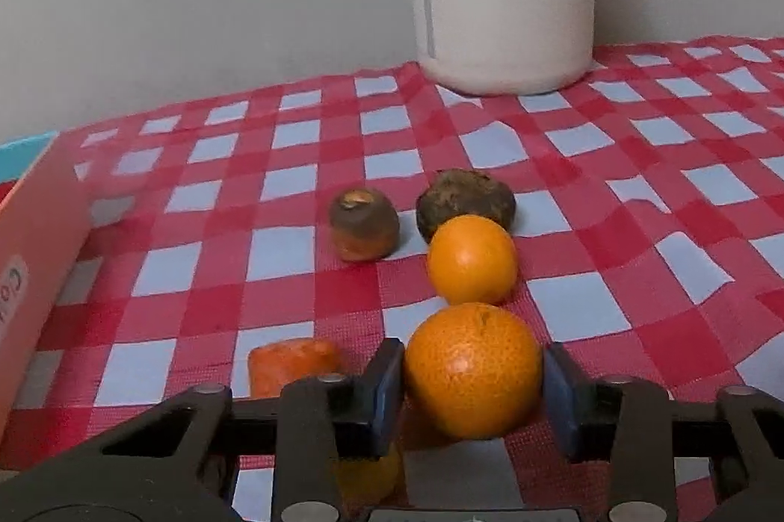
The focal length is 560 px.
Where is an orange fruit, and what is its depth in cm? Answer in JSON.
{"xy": [472, 363], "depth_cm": 12.6}
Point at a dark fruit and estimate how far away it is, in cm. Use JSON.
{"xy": [456, 191], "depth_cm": 22.5}
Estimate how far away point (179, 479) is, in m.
0.06
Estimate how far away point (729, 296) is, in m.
0.18
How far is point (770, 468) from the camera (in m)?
0.07
